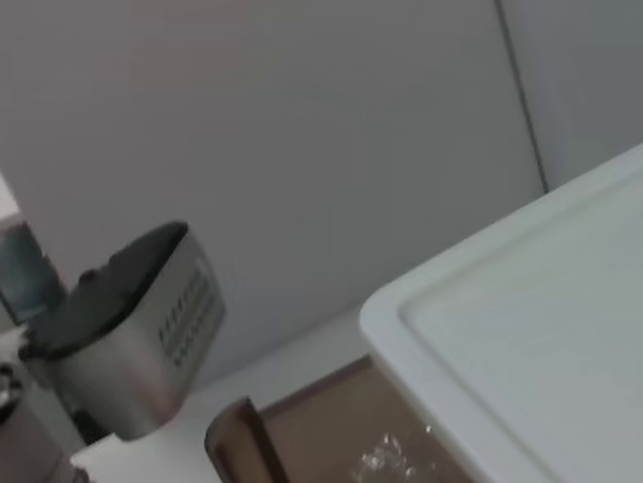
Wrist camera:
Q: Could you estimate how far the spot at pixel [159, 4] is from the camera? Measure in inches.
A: 29.3 in
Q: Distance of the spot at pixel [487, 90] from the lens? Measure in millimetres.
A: 864 mm
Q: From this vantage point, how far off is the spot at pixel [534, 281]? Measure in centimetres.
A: 40.4 cm
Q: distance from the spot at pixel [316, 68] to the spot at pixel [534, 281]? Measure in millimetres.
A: 433 mm
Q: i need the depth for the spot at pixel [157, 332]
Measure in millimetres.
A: 383 mm
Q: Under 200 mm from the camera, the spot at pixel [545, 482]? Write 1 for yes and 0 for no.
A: 0
